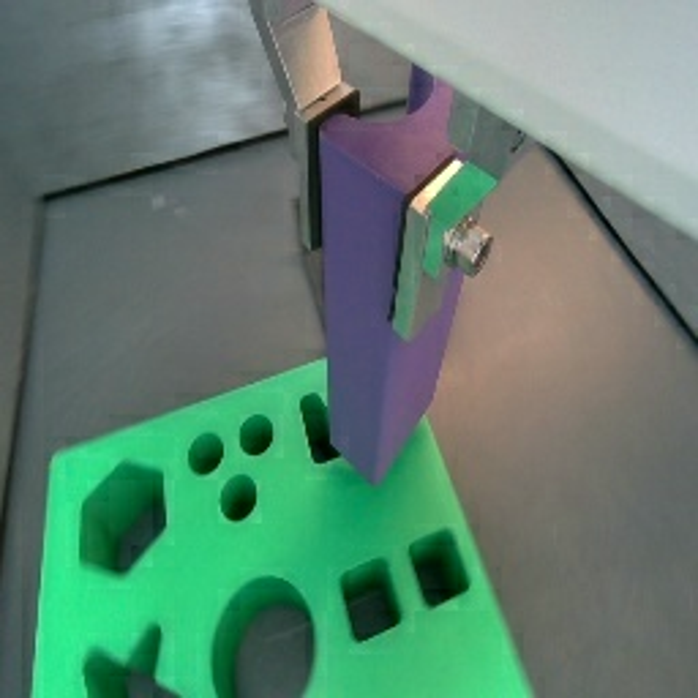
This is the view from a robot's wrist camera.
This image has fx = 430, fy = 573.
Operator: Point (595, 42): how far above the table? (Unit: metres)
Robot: 0.256 m
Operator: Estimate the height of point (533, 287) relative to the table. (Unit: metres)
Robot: 0.000 m
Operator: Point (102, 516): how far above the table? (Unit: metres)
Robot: 0.029 m
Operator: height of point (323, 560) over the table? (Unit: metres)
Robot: 0.049 m
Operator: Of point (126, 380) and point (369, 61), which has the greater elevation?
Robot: Point (369, 61)
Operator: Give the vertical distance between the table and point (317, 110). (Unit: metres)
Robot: 0.216 m
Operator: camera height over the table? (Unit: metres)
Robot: 0.286 m
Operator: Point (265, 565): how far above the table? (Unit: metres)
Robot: 0.049 m
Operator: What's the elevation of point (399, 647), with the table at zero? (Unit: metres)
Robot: 0.049 m
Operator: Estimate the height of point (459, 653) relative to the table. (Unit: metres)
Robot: 0.050 m
